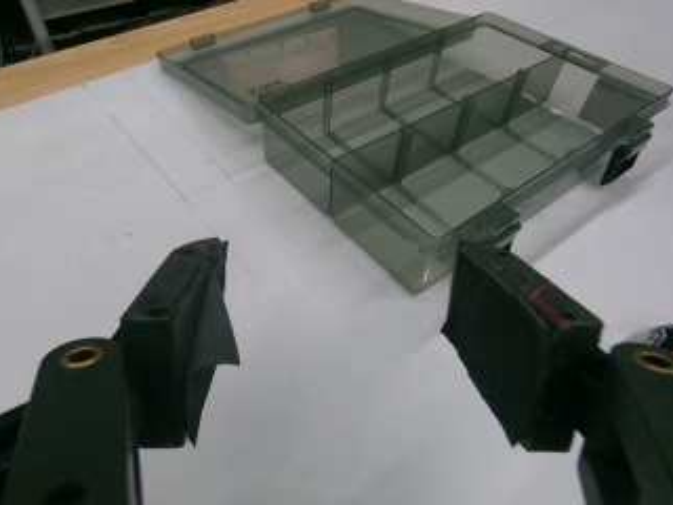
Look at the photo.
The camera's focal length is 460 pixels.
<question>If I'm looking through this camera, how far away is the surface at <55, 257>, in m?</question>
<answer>0.211m.</answer>
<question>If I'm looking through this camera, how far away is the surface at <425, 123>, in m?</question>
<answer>0.242m.</answer>
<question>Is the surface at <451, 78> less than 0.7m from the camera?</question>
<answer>Yes.</answer>
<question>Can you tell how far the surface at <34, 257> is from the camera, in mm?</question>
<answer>210mm.</answer>
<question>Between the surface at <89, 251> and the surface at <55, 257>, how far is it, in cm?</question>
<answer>1.6cm.</answer>
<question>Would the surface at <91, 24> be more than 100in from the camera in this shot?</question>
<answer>No.</answer>
